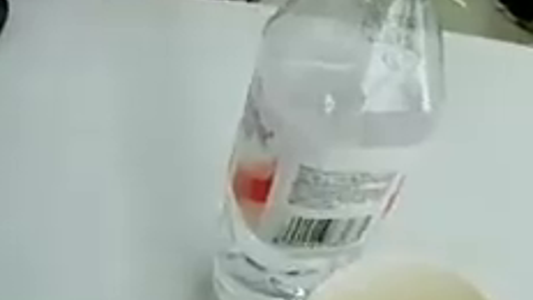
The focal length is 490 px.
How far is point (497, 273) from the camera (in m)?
0.258
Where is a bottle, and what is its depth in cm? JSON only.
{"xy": [342, 107], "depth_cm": 13.6}
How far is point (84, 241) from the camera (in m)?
0.207
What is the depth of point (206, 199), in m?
0.251
